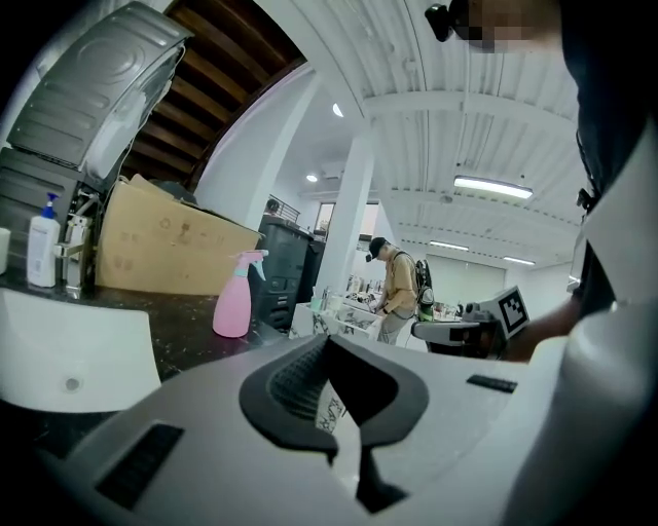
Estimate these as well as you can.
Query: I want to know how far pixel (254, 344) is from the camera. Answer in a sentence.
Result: I'd estimate 11.6 in.
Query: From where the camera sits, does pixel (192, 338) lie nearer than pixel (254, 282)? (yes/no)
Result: yes
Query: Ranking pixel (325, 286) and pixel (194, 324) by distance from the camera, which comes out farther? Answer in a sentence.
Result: I think pixel (325, 286).
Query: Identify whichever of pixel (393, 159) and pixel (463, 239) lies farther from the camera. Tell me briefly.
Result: Looks like pixel (463, 239).
